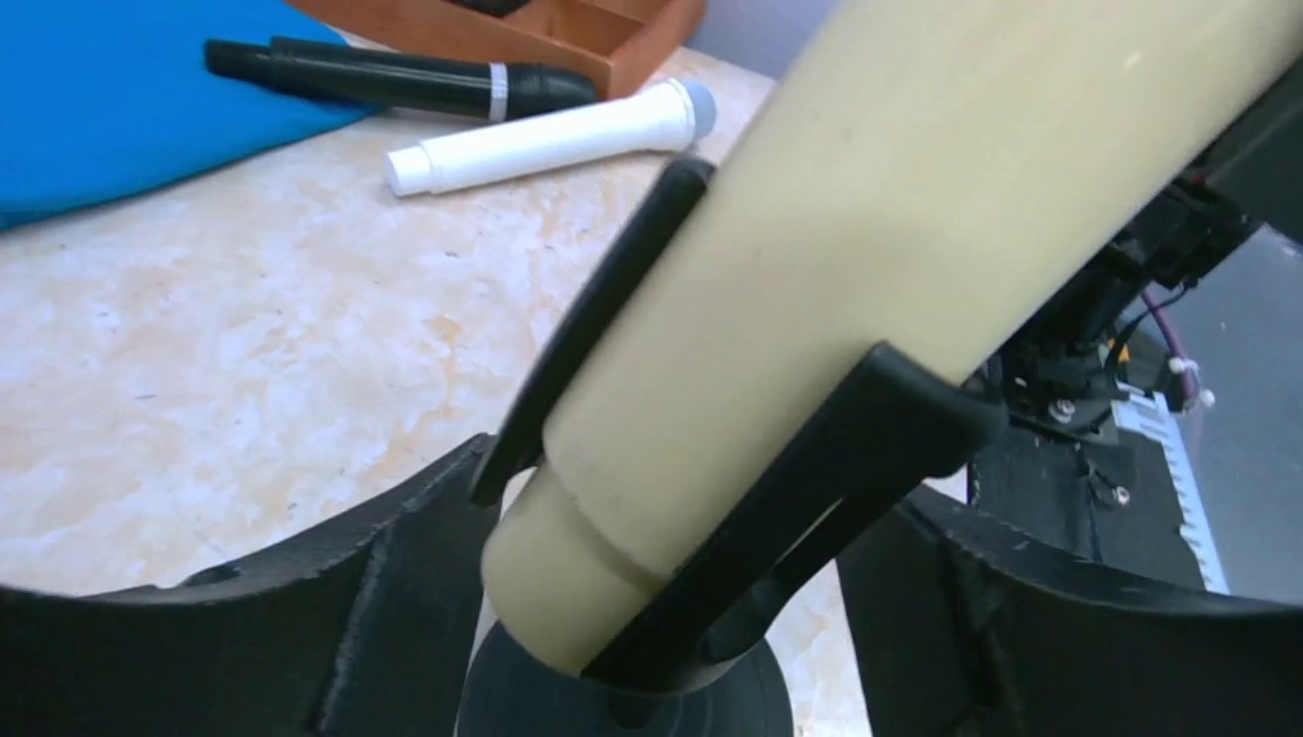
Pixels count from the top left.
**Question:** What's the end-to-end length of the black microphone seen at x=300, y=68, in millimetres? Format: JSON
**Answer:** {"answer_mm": 237}

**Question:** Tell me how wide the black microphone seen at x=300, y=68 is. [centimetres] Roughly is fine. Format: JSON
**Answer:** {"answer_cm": 3}

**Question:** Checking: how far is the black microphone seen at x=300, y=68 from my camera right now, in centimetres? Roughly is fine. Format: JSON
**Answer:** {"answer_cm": 40}

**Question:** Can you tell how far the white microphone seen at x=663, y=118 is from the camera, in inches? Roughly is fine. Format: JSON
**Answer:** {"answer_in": 18}

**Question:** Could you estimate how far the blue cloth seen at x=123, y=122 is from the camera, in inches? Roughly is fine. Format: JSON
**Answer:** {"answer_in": 14}

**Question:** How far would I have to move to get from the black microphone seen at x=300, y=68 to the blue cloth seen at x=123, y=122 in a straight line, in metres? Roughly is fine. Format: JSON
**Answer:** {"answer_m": 0.10}

